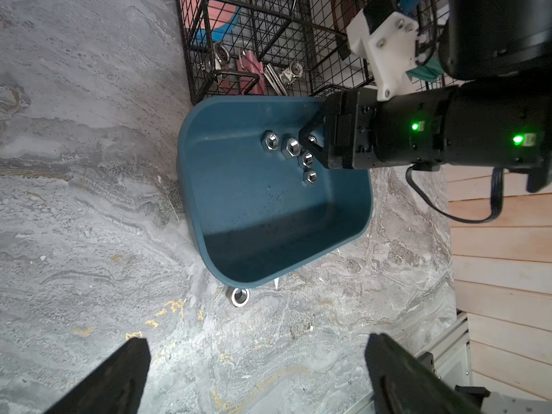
[INFO] sideways offset of the small silver nut at (269, 141) from fingertips: 1.5 cm right
[INFO] the small silver nut at (269, 141) ahead of fingertips along the tool axis: 23.8 cm
[INFO] EE-frame vertical error the small silver nut at (269, 141): 2.9 cm up
